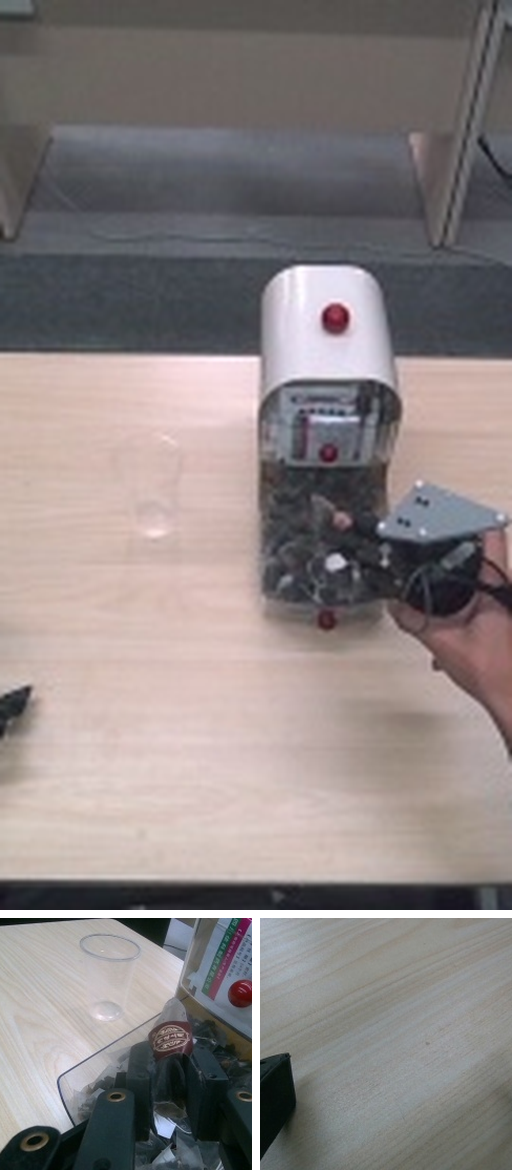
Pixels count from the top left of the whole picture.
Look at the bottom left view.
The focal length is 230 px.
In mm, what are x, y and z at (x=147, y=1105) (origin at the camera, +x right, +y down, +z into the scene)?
(7, 20, 76)

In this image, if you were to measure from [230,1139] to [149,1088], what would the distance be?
2.9 cm

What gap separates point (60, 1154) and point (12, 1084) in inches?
7.84

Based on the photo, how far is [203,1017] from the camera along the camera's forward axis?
0.684 ft

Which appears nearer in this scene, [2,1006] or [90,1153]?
[90,1153]

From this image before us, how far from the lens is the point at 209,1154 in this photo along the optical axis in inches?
6.20

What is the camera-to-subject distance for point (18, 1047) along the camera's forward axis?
0.878 ft

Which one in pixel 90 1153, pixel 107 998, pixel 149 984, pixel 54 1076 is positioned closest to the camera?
pixel 90 1153

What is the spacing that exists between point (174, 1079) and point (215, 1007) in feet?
0.329

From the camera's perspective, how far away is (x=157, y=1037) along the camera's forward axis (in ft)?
0.344

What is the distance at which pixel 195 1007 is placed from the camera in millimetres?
208

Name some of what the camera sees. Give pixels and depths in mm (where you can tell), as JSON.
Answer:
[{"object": "clear tray", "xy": [81, 1076]}, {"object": "red knob", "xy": [242, 992], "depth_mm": 133}, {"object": "small clear-wrapped packet", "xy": [169, 1041]}]

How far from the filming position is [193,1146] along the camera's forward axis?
6.49 inches

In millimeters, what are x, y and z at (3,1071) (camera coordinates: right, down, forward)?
(-124, 28, 243)

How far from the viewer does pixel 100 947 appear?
0.292m

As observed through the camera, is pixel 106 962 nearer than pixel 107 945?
Yes

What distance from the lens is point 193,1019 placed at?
0.212m

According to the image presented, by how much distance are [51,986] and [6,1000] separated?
2.58 inches
